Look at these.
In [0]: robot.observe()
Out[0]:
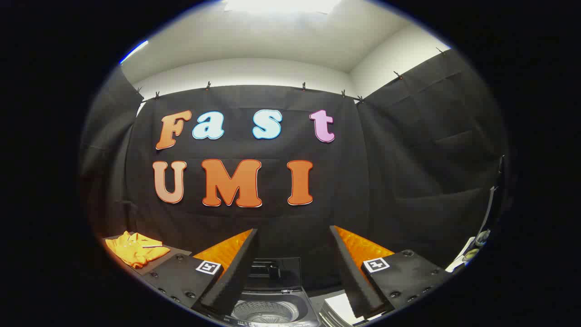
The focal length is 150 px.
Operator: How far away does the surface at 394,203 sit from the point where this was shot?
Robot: 79.1 cm
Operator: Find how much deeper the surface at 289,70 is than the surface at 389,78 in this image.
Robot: 38.1 cm
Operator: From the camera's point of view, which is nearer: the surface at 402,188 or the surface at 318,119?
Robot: the surface at 402,188
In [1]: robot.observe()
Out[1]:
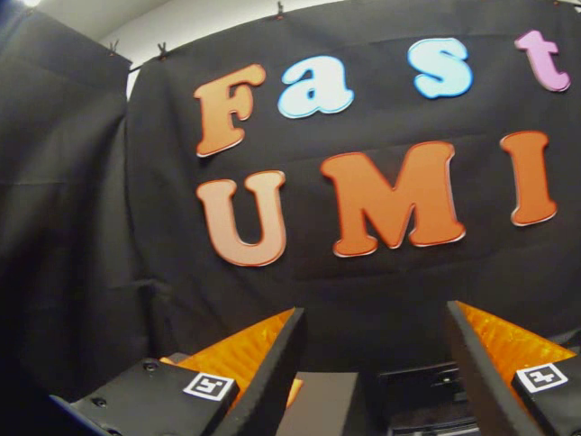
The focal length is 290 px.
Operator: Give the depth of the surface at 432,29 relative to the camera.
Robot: 68.1 cm
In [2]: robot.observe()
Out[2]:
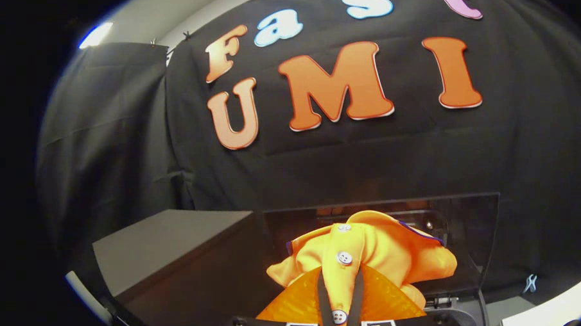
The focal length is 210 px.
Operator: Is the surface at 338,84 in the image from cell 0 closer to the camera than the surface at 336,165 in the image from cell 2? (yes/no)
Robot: no
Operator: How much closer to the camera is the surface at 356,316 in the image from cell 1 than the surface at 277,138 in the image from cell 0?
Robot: 13.9 cm
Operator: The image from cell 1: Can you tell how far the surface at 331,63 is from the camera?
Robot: 79.8 cm
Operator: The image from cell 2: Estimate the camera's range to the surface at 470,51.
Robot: 38.7 cm
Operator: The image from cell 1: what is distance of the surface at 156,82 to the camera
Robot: 99.8 cm
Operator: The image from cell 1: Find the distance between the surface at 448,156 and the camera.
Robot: 68.8 cm
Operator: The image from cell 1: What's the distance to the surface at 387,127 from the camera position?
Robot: 74.4 cm
